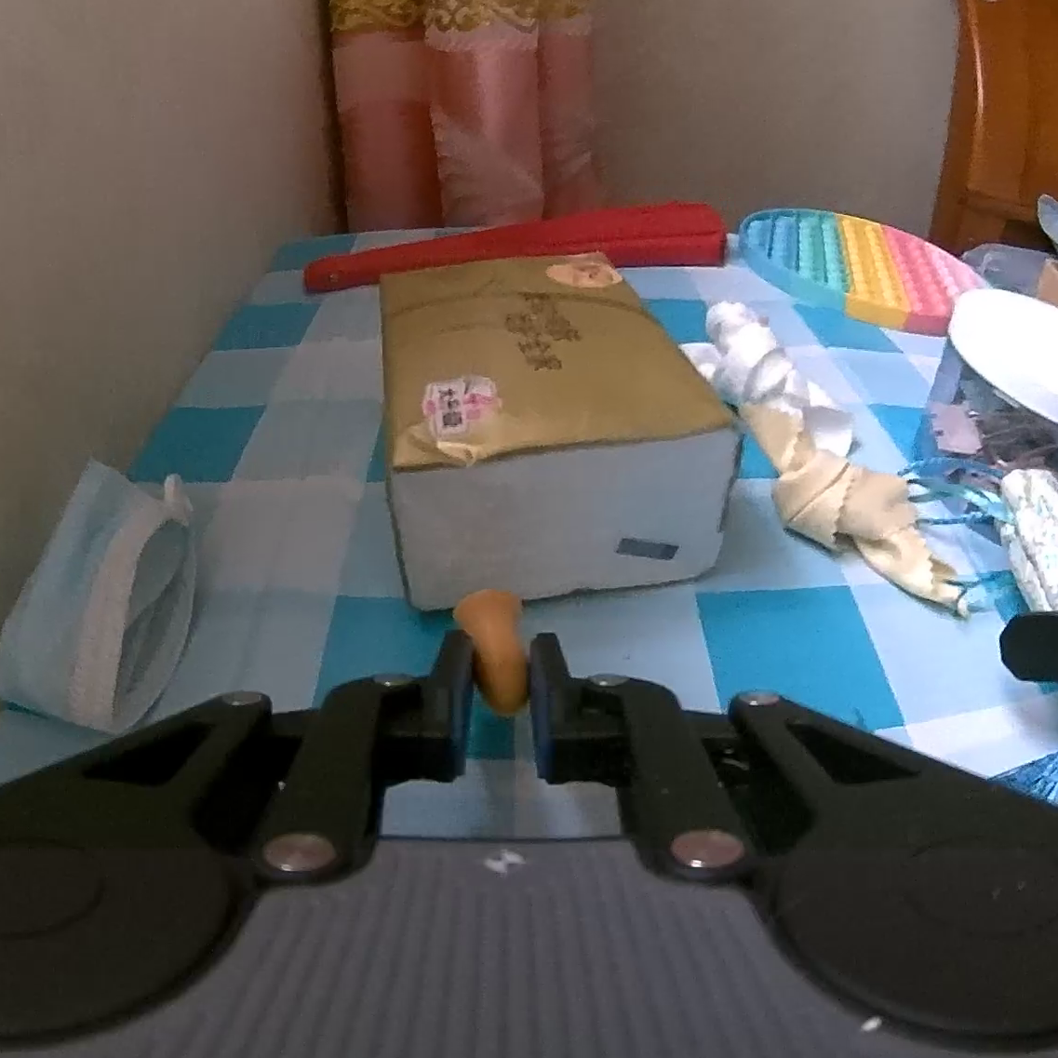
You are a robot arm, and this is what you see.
### Trading the positions of the blue face mask and the gold tissue pack, which of them, the blue face mask or the gold tissue pack, moves to the left?
[A] the gold tissue pack
[B] the blue face mask
[A]

### If the camera photo were rotated 180 degrees, which side of the gold tissue pack would the blue face mask appear on: left or right?
[A] right
[B] left
[A]

### Moving your eyes downward from the top of the picture, which do you hit first: the blue face mask or the gold tissue pack?
[A] the blue face mask
[B] the gold tissue pack
[B]

### In pixel coordinates where y counts downward from the top row, which of the gold tissue pack or the blue face mask has the smaller y value?
[A] the blue face mask
[B] the gold tissue pack
[B]

